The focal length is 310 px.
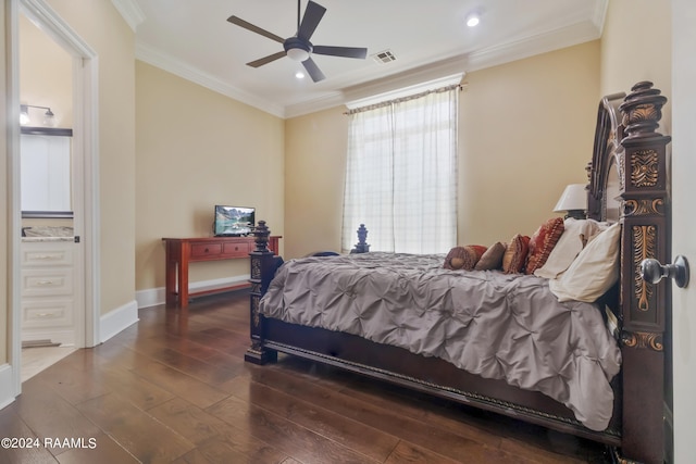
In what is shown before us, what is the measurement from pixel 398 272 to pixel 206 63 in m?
4.13

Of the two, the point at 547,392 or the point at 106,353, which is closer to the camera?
the point at 547,392

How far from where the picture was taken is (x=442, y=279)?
1740 mm

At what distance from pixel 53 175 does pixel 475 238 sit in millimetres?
4698

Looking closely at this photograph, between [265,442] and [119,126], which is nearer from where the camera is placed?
[265,442]

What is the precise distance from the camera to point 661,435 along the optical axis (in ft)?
3.97

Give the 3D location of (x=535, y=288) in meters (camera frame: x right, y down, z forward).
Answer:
(0.89, 0.27, 1.49)

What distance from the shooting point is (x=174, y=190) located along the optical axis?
4.28 metres

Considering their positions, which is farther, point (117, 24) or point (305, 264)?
point (117, 24)

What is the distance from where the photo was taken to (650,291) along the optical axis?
1.22 meters

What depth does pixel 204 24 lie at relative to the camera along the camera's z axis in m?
3.46

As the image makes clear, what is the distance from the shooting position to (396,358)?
1.81 meters

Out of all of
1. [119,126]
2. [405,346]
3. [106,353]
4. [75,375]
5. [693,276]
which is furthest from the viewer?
[119,126]

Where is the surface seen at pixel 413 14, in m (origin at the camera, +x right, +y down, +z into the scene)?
(0.69, -2.28, 3.28)

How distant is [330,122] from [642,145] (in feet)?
15.3

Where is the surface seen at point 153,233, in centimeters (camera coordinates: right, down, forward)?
(-252, 1, 407)

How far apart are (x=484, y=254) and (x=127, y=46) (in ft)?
13.1

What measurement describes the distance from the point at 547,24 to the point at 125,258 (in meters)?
5.11

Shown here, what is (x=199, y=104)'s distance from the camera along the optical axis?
4.57 m

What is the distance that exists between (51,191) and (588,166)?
206 inches

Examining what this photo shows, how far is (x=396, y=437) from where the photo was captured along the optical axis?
148 cm

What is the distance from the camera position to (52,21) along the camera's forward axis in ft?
7.29

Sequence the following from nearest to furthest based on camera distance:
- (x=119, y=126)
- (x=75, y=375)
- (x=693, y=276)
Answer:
(x=693, y=276) < (x=75, y=375) < (x=119, y=126)
